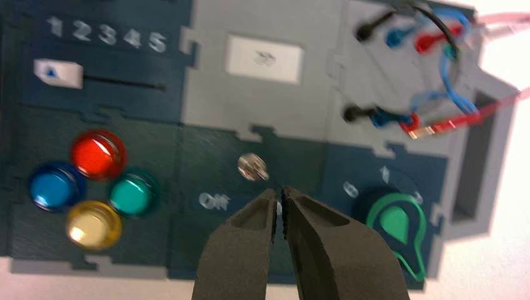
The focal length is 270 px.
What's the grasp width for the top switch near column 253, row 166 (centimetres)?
approximately 2.0 cm
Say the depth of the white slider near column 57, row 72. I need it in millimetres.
approximately 149 mm
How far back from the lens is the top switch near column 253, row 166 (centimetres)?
approximately 18.3 cm
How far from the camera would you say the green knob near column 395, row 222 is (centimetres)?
approximately 17.7 cm
